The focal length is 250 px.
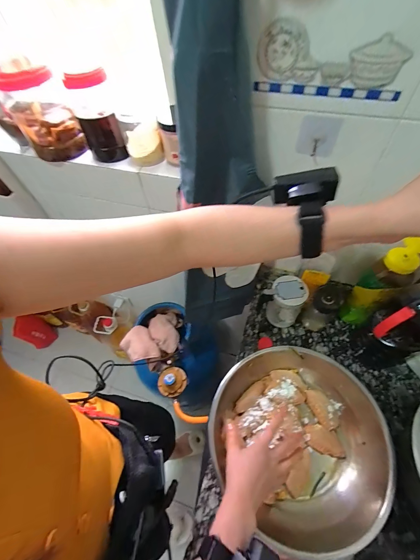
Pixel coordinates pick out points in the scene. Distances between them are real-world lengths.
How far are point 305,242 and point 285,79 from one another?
0.813ft

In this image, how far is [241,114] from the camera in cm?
35.1

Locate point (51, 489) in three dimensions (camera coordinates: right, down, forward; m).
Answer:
(-0.131, 0.176, 0.208)

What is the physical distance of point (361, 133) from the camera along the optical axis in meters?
0.369

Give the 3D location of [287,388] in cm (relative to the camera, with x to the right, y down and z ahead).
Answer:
(16.5, 23.2, 51.6)

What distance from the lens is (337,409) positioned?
50.6 cm

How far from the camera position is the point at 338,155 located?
40.6 centimetres

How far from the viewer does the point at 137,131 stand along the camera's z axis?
52.1cm

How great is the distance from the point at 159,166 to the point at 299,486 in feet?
2.310

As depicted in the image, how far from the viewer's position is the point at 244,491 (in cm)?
35.1

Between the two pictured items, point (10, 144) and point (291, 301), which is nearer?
point (291, 301)

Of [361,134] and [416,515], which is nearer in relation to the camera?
[361,134]

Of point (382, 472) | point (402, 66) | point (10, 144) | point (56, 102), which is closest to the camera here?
point (402, 66)

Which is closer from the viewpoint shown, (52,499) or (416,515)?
(52,499)

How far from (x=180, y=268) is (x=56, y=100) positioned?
1.724ft

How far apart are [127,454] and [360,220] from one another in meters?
0.449

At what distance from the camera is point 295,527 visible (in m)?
0.397

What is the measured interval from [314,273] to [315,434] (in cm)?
32.8

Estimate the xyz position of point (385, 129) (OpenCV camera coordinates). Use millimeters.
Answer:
(254, -215, 358)

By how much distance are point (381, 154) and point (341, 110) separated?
99 millimetres

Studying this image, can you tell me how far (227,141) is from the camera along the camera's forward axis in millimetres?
367

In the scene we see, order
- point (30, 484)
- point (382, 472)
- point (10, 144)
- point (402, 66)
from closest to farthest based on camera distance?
point (30, 484)
point (402, 66)
point (382, 472)
point (10, 144)

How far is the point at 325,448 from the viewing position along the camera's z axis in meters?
0.474
